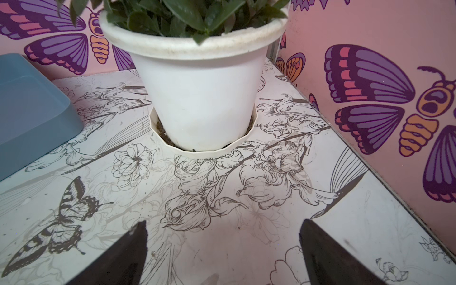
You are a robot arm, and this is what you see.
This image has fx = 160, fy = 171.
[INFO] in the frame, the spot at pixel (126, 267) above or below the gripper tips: below
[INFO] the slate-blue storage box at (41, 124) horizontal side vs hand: left
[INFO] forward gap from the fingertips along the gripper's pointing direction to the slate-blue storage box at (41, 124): 12cm
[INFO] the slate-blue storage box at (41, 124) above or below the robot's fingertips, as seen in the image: above
